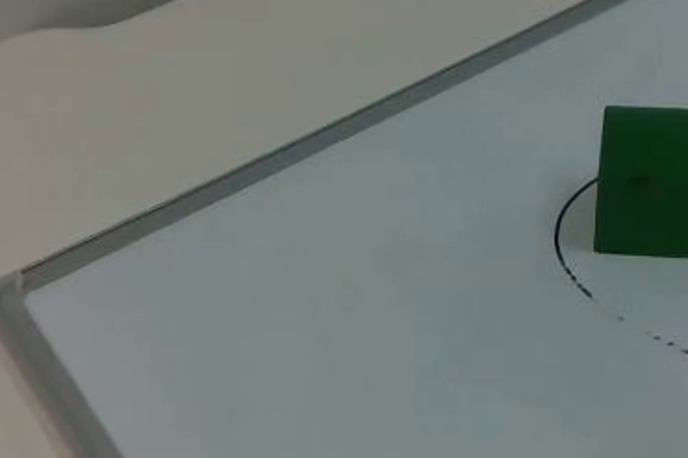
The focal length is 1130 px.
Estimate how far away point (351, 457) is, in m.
0.472
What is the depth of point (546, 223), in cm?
55.7
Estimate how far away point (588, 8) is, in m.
0.675
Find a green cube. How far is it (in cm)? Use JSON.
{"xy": [659, 149], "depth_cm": 50.5}
